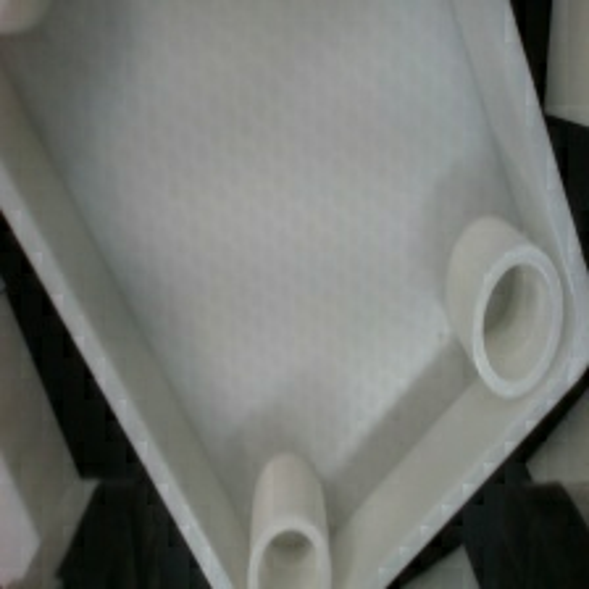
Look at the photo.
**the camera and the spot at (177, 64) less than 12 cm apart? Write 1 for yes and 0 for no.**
0

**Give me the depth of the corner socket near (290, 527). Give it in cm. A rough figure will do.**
Approx. 18 cm

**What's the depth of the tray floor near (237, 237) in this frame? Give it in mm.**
Approx. 170 mm

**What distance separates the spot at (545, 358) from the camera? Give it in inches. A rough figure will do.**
Approx. 7 in

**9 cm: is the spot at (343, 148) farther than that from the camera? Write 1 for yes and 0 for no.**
1

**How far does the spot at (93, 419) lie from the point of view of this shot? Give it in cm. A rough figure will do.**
Approx. 18 cm

